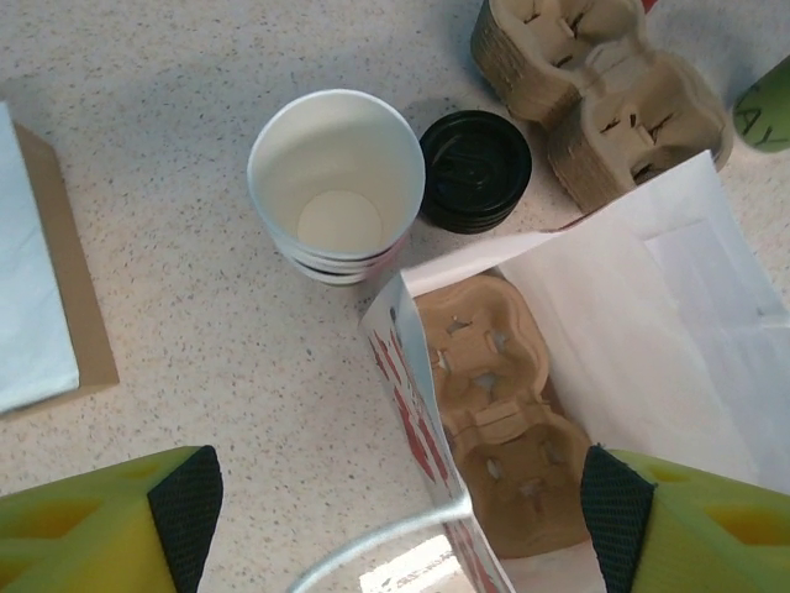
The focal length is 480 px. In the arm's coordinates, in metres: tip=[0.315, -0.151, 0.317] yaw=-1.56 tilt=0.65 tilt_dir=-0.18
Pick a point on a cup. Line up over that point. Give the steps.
Cup: pixel (336, 167)
Where the gripper would land: (351, 397)
Error right in the image ≈ -0.016 m
Error up in the image ≈ 0.144 m
Image right, in the arm's axes = (cos(yaw), sin(yaw)) = (cos(-1.56), sin(-1.56)) = (0.011, -1.000)
Image up, in the arm's axes = (-sin(yaw), cos(yaw)) = (1.000, 0.011)
Move = error right × image right + error up × image up = -0.016 × (0.011, -1.000) + 0.144 × (1.000, 0.011) = (0.144, 0.018) m
New position = tip + move = (0.315, -0.151) + (0.144, 0.018) = (0.459, -0.133) m
Distance to move = √(0.144² + 0.018²) = 0.145 m
Already lined up (within 0.02 m)? 0.145 ≥ 0.02, so no
